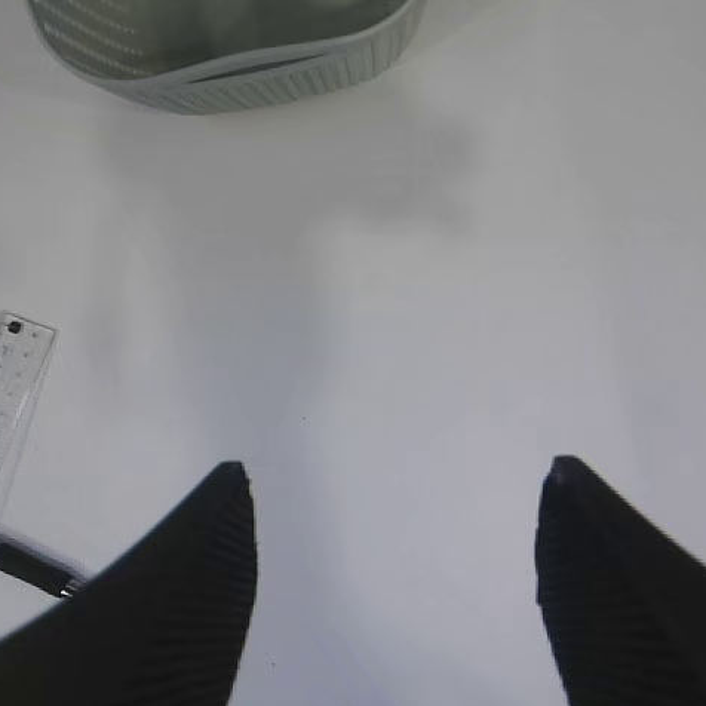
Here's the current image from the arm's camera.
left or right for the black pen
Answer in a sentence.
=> Relative to the end effector, the black pen falls on the left.
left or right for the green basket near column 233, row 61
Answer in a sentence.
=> Relative to the end effector, the green basket falls on the left.
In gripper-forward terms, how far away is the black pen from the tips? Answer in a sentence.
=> The along-axis distance from the fingertips to the black pen works out to 176 mm.
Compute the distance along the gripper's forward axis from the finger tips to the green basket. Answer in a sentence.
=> The green basket lies ahead of the gripper tips, along the gripper axis, by 160 mm.
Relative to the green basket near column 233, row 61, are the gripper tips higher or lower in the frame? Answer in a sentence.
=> In the frame, the gripper tips appear lower than the green basket near column 233, row 61.
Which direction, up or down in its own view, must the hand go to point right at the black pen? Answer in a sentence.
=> For the fingers to point right at the black pen, the wrist-cam view says move down.
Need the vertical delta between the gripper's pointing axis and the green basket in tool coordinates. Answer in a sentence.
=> Looking through the wrist camera, the vertical separation between the gripper's forward line and the green basket is 53 mm up.
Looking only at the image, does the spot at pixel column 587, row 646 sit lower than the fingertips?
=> Yes.
